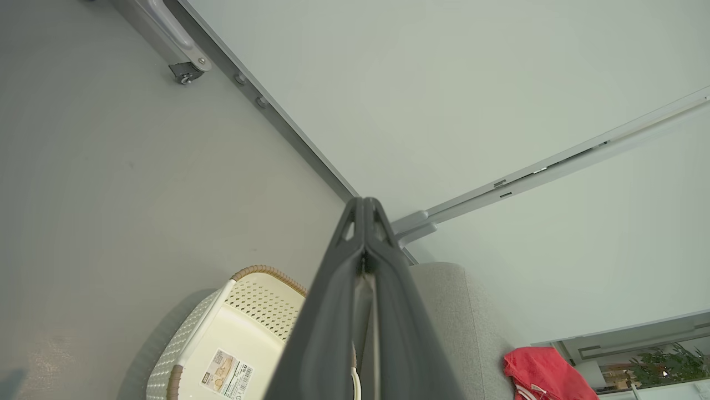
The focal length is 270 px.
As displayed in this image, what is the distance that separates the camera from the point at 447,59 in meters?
0.64

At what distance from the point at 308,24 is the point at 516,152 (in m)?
0.64

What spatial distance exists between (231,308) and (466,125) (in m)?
0.70

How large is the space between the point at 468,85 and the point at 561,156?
0.35 m

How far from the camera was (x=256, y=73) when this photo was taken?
735 mm

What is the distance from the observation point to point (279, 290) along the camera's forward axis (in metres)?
0.48

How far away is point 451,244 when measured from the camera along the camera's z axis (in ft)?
3.31

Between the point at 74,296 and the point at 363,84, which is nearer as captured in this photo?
the point at 74,296

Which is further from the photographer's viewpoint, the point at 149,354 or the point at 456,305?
the point at 456,305

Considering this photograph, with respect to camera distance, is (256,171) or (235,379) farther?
(256,171)

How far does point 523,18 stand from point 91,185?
88.3cm

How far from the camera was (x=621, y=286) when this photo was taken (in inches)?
39.64

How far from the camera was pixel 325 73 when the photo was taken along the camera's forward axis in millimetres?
706

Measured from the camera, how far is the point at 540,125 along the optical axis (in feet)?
2.30

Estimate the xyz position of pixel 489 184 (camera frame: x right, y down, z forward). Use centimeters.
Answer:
(41.3, -2.1, 83.2)

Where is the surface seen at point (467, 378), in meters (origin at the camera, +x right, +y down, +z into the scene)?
(0.212, 0.354, 0.500)

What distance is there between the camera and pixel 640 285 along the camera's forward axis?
0.99 meters
